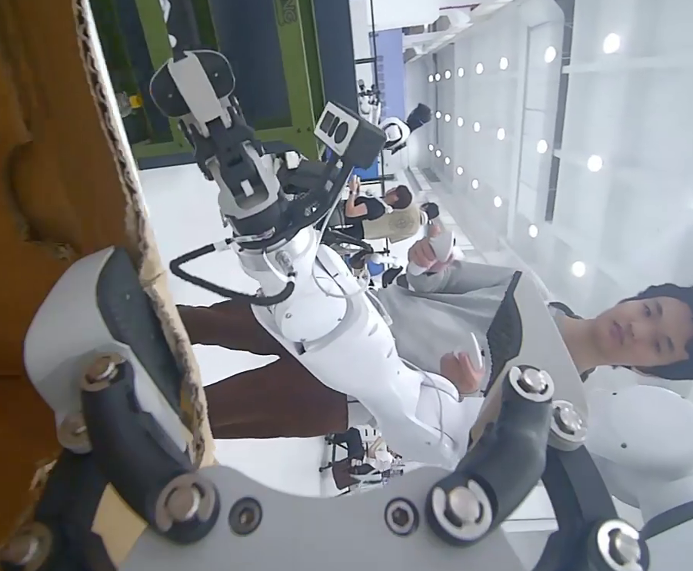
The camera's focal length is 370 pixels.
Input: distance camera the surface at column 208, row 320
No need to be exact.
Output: 98 centimeters
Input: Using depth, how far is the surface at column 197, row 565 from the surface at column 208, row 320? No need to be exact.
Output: 100 centimeters
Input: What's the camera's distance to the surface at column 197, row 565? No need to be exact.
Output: 5 centimeters
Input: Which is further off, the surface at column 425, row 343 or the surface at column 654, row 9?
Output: the surface at column 654, row 9
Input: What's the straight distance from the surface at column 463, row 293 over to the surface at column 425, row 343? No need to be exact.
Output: 19 centimeters
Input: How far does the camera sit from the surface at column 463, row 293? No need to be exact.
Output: 104 centimeters
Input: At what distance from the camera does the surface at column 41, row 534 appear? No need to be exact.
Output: 6 centimeters
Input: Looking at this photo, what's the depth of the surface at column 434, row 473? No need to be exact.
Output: 6 centimeters
